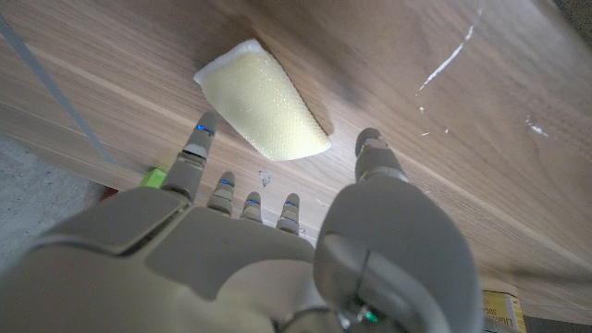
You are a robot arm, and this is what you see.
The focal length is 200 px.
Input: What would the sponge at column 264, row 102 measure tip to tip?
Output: 9.9 cm
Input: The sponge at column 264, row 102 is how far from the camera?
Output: 15.3 cm
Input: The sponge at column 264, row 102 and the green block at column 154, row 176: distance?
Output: 31.6 cm
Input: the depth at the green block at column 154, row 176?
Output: 36.7 cm
